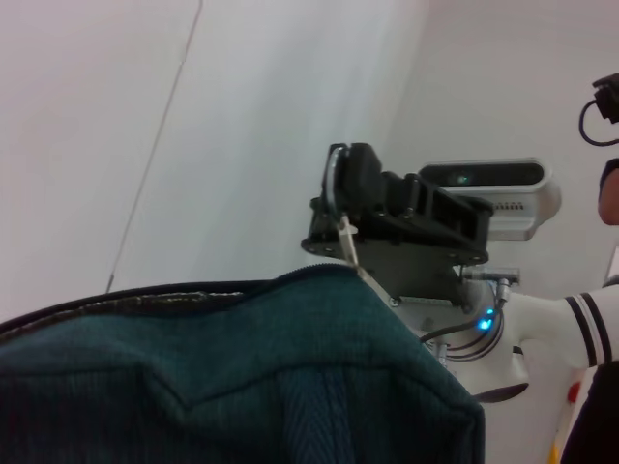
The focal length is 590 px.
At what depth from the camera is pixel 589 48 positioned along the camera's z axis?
1409 millimetres

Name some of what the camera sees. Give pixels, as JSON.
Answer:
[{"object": "bag", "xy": [243, 387]}]

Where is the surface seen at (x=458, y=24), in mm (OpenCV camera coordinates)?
(390, -528, 1490)

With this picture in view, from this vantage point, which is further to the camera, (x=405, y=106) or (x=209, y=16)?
(x=405, y=106)

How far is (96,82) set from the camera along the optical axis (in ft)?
1.686

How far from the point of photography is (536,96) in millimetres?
1419

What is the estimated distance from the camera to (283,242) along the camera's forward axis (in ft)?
3.438

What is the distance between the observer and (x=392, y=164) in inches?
57.99

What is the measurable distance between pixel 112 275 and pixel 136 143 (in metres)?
0.143

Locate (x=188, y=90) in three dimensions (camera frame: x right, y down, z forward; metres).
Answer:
(-0.125, -0.157, 0.641)

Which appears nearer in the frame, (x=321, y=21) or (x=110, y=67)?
(x=110, y=67)

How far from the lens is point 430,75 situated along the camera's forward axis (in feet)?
4.864

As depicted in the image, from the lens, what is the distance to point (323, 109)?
3.354 ft

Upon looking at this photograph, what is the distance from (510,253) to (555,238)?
105 millimetres

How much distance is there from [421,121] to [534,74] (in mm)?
283

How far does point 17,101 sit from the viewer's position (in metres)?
0.446

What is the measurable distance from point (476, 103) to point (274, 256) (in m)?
0.728

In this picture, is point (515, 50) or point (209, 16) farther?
point (515, 50)
